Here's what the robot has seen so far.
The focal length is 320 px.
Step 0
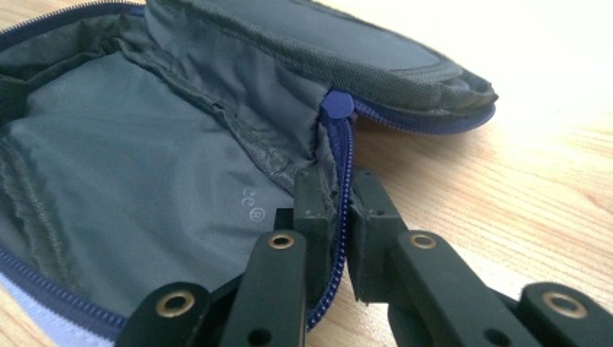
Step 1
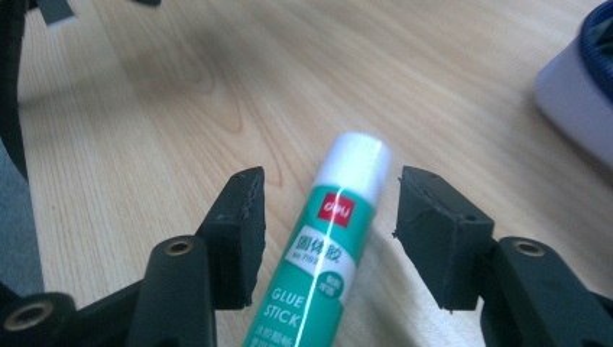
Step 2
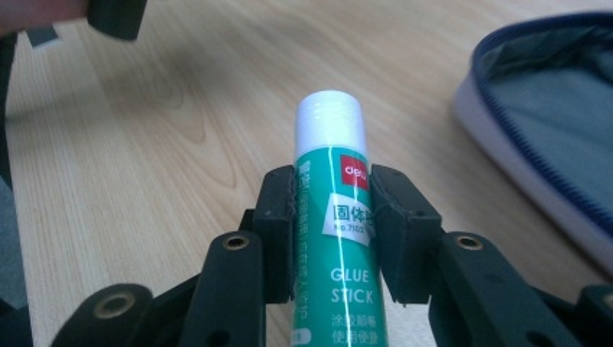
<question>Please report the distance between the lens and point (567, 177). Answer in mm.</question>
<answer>141</answer>
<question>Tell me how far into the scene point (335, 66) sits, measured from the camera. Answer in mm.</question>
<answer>214</answer>
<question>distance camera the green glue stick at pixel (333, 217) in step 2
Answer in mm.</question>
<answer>84</answer>
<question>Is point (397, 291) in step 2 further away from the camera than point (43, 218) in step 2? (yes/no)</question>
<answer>No.</answer>
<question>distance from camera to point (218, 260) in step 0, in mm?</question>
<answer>105</answer>
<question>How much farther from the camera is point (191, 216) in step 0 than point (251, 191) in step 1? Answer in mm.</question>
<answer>37</answer>
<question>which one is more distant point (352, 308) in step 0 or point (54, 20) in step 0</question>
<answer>point (54, 20) in step 0</answer>
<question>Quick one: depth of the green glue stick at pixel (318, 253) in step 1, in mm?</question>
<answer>100</answer>
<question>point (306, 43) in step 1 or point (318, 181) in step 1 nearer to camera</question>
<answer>point (318, 181) in step 1</answer>
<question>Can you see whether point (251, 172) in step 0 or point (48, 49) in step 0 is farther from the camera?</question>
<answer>point (48, 49) in step 0</answer>
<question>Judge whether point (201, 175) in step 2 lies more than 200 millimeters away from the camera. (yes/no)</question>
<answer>No.</answer>
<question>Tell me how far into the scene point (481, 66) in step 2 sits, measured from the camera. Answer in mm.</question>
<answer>141</answer>
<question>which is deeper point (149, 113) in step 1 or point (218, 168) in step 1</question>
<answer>point (149, 113) in step 1</answer>
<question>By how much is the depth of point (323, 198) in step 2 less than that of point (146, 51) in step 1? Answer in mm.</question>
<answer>119</answer>
